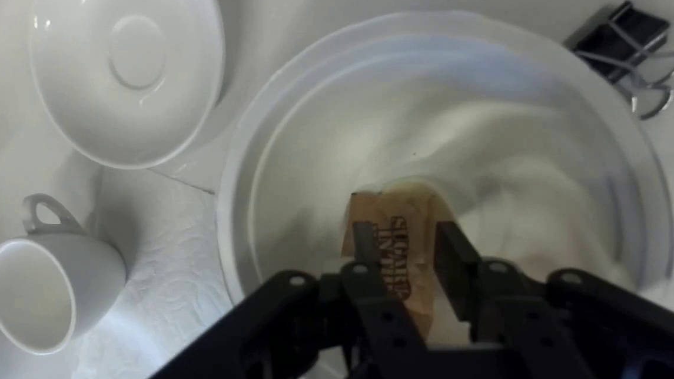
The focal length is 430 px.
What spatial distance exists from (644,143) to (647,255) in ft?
0.111

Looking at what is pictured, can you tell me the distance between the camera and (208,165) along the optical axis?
23.2 centimetres

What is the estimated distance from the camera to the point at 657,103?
6.71 inches

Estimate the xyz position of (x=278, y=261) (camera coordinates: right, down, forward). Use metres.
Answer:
(-0.026, 0.032, 0.191)

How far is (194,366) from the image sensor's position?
0.087 metres

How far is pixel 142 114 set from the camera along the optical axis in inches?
9.15

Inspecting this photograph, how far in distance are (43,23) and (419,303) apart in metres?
0.240

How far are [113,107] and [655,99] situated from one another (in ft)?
0.839

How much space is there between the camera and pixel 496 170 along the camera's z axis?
7.39 inches

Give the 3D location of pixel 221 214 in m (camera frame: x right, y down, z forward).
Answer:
(-0.046, 0.010, 0.171)

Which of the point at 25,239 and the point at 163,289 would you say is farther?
the point at 163,289

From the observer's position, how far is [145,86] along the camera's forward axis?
23.1 centimetres

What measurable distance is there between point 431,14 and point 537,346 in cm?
10.7

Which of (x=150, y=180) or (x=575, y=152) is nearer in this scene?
(x=575, y=152)

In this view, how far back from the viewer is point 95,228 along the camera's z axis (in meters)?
0.260

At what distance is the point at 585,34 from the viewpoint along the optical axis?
0.174 metres

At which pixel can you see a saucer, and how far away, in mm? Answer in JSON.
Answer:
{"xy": [138, 51], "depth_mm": 229}

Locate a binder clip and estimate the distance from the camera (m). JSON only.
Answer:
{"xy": [622, 39], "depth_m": 0.164}
